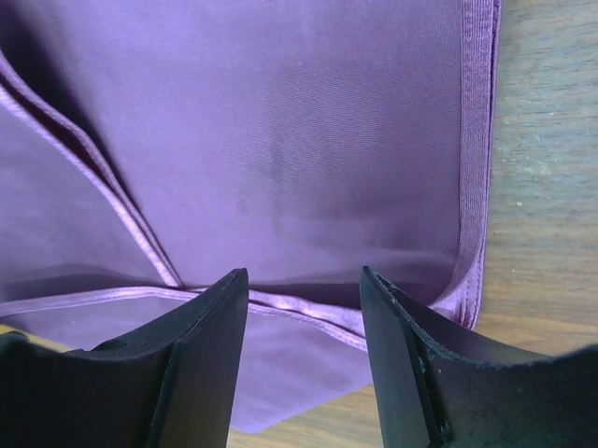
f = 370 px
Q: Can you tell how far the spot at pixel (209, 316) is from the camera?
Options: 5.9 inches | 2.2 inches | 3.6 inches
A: 3.6 inches
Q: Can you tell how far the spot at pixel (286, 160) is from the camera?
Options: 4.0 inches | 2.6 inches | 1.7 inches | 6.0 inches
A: 6.0 inches
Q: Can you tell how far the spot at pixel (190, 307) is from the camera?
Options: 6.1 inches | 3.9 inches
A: 3.9 inches
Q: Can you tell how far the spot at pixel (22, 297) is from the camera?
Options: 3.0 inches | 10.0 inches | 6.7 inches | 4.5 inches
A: 10.0 inches
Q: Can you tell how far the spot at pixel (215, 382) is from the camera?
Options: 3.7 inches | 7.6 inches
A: 3.7 inches
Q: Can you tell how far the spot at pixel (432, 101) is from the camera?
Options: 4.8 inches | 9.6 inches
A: 4.8 inches
